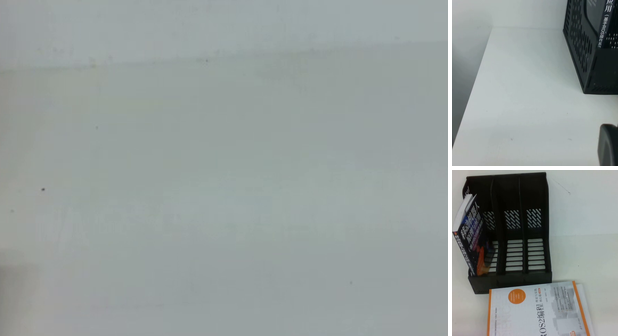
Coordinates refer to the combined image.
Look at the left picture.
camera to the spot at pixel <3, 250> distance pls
43 cm
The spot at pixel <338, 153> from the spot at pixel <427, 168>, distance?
6 cm
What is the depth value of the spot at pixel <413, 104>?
52 cm
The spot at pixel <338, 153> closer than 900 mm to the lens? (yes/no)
Yes
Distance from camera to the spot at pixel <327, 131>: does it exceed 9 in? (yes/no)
Yes
